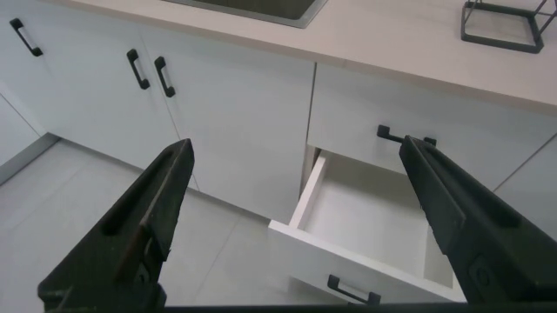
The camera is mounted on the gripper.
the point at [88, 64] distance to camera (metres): 0.685
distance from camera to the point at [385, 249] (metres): 0.658
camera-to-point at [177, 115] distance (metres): 0.704
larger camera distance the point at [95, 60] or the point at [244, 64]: point at [95, 60]
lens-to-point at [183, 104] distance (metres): 0.666
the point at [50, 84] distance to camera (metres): 0.818
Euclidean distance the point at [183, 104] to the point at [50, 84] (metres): 0.471
